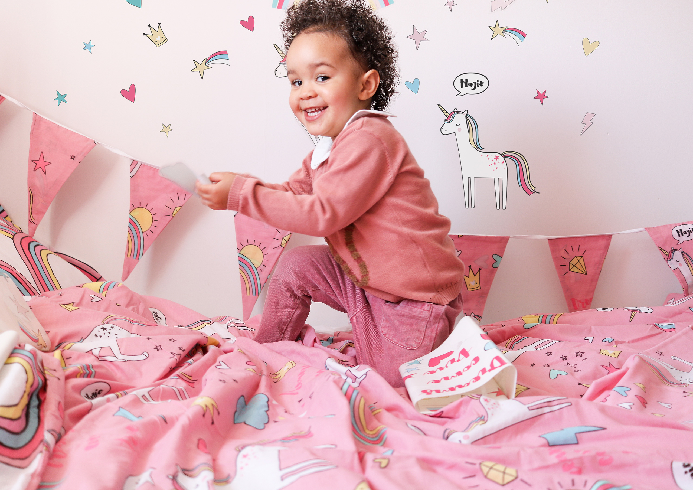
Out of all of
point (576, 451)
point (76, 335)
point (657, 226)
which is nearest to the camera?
point (576, 451)

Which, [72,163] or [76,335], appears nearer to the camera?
[76,335]

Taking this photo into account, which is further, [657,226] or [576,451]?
[657,226]

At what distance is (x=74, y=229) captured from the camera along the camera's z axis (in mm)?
1680

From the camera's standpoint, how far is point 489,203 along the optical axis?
156 centimetres

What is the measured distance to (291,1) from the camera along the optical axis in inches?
60.4

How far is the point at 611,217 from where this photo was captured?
1531mm

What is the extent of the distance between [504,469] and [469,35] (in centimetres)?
130

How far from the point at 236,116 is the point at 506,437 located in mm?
1271

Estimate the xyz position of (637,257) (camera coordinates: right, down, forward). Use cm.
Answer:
(90, 4, 154)

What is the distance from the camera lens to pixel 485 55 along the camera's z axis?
1505 mm

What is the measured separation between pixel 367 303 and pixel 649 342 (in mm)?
671

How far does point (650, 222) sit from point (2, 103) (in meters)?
2.12

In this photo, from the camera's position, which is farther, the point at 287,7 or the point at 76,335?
the point at 287,7

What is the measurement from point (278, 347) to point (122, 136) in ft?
3.13

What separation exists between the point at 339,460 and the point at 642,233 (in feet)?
4.41

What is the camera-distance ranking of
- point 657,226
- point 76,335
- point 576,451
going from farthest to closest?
1. point 657,226
2. point 76,335
3. point 576,451

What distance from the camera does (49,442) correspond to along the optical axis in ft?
1.94

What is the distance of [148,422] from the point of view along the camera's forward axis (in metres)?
0.65

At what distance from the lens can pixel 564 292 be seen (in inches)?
59.9

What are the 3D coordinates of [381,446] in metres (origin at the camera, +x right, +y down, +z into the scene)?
(0.05, 0.28, 0.68)

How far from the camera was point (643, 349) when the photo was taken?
114cm

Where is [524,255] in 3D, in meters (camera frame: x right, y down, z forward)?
(0.57, 0.03, 1.59)
